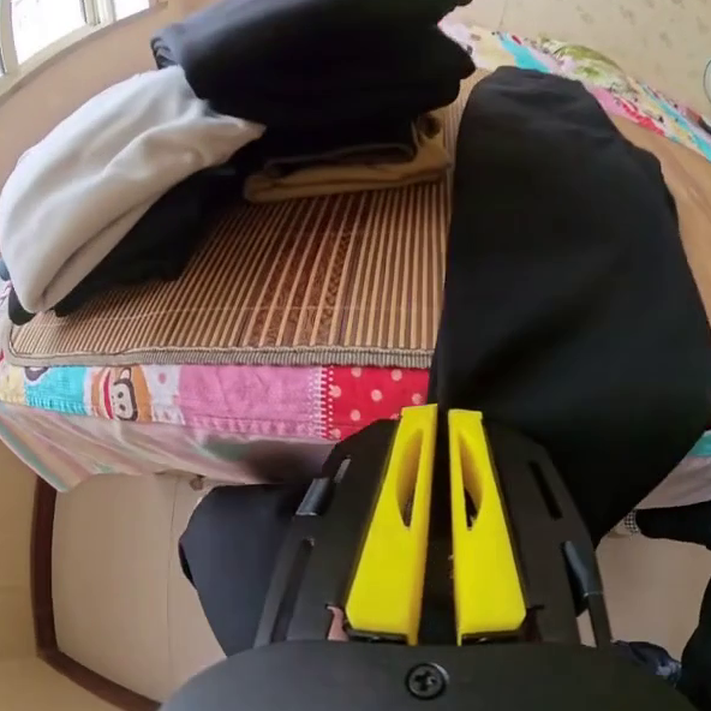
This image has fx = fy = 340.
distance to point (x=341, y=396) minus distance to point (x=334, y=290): -0.04 m
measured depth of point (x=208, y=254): 0.35 m
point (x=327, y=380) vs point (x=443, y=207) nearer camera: point (x=327, y=380)
